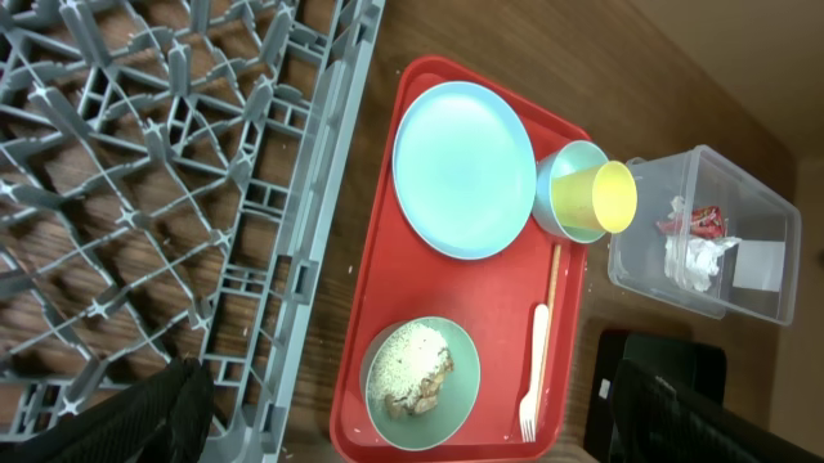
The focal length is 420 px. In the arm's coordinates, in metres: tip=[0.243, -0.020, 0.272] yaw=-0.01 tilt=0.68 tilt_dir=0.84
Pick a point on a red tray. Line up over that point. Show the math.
Red tray: pixel (484, 293)
Going straight down, the gripper lands at: (249, 283)
Gap right in the picture ≈ 0.251 m
Gap up in the picture ≈ -0.020 m
Picture right, in the arm's axes = (cos(yaw), sin(yaw)) = (cos(-0.01), sin(-0.01)) = (1.000, -0.010)
Picture up, in the arm's axes = (-sin(yaw), cos(yaw)) = (0.010, 1.000)
Move = gap right × picture right + gap up × picture up = 0.251 × (1.000, -0.010) + (-0.020) × (0.010, 1.000) = (0.251, -0.023) m
Goal = tip + move = (0.243, -0.020) + (0.251, -0.023) = (0.494, -0.043) m
Distance to move = √(0.251² + (-0.023)²) = 0.252 m
Already lined up (within 0.02 m)? 0.252 ≥ 0.02, so no
